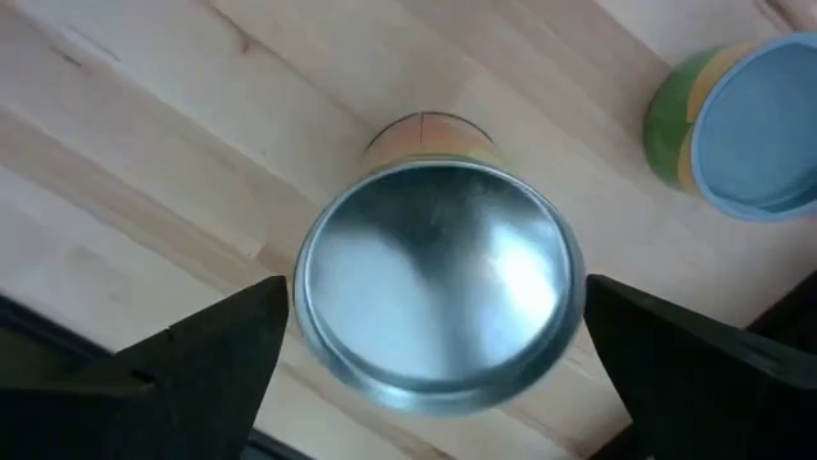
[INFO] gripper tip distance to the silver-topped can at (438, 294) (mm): 11
